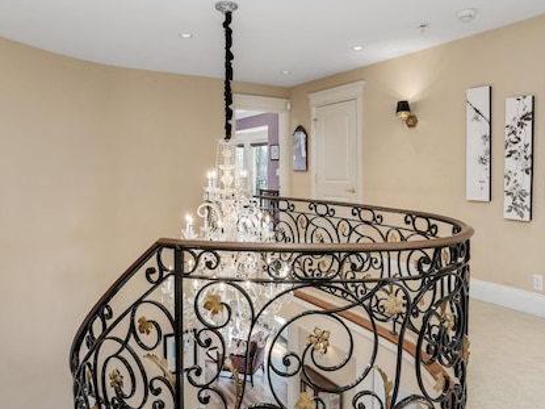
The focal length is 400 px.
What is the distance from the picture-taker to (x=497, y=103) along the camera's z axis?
3.80 metres

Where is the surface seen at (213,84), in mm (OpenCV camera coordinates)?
(-866, -1742, 5696)

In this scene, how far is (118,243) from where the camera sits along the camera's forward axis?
16.7ft

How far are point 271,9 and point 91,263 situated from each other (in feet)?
11.6

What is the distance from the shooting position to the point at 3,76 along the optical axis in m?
3.78

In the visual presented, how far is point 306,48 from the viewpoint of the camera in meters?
4.27

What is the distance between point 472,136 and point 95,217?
14.1ft

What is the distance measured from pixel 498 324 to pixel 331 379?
3289mm

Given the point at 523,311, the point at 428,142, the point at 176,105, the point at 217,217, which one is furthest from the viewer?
the point at 176,105

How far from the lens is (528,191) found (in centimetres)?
361

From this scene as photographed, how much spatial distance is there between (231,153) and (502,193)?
2575 mm

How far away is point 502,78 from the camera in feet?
12.3

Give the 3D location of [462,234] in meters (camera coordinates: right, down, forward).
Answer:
(0.96, 0.15, 2.11)

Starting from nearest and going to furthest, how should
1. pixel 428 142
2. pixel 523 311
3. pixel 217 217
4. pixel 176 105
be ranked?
pixel 217 217 < pixel 523 311 < pixel 428 142 < pixel 176 105

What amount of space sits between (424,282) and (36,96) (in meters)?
4.19

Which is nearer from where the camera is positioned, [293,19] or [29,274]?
[293,19]

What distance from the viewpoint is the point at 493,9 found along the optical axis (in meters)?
3.32

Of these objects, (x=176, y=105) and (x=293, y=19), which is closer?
(x=293, y=19)

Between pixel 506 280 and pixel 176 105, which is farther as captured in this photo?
pixel 176 105

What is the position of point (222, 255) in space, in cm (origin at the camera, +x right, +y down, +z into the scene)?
(-37, 37, 296)

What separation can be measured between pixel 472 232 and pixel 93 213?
415 centimetres

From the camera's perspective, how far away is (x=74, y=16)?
10.8ft

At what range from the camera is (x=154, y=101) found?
17.3 ft
